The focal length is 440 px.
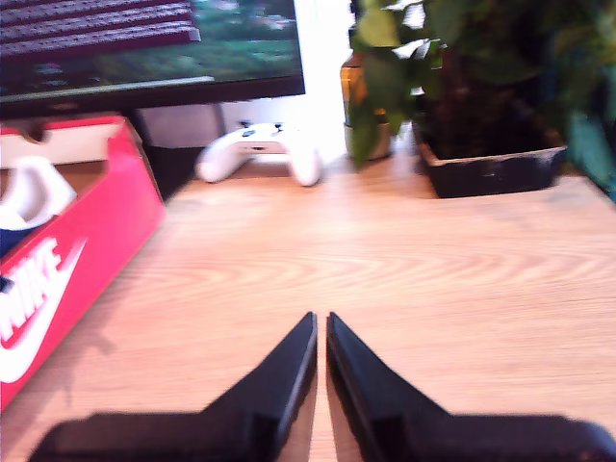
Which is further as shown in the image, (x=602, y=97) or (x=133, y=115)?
(x=133, y=115)

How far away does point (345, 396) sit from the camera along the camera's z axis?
9.3cm

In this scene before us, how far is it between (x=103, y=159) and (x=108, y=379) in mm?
232

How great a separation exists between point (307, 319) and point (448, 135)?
40.6 centimetres

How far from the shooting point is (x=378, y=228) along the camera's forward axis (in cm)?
41.0

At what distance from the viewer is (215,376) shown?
28.7cm

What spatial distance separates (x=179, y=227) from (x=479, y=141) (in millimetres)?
337

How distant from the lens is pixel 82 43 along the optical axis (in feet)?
1.46

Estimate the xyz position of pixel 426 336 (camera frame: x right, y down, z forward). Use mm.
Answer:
(75, 70, 292)

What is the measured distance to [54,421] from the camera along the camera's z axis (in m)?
0.28

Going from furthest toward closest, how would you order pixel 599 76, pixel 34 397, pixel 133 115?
pixel 133 115 > pixel 599 76 > pixel 34 397

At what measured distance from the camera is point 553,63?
1.340ft

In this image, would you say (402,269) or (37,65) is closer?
(402,269)

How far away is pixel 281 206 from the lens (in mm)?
473

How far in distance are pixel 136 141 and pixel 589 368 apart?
41.0 cm

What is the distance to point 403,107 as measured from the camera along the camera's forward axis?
0.46 metres

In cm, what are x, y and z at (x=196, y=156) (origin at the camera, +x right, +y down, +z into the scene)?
(-16.5, -10.5, 61.9)

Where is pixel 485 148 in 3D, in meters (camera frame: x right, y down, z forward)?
(0.187, -0.090, 0.479)

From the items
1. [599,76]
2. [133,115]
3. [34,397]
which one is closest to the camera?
[34,397]

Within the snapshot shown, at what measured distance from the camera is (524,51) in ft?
1.33

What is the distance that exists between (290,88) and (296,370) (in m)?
0.38

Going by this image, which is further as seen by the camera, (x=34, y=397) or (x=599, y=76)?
(x=599, y=76)
